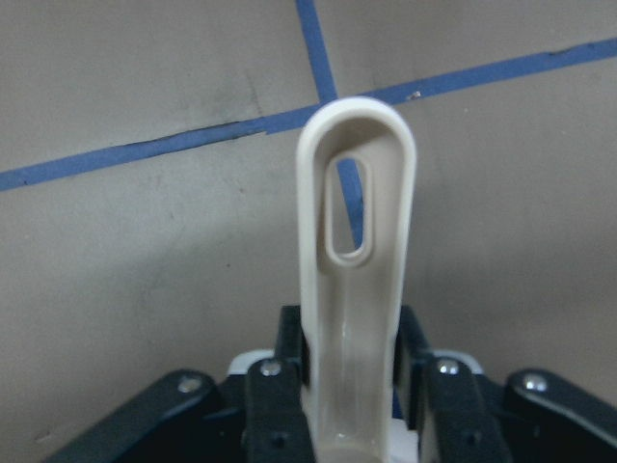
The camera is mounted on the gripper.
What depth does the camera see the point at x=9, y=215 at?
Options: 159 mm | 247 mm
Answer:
247 mm
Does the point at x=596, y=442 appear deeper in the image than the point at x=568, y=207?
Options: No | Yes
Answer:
No
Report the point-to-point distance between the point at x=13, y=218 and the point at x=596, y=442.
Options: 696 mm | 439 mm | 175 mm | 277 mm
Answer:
277 mm
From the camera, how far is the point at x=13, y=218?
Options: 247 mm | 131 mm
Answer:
247 mm
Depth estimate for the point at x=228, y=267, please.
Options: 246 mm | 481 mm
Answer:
246 mm
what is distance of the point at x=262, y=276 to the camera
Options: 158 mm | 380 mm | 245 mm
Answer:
245 mm
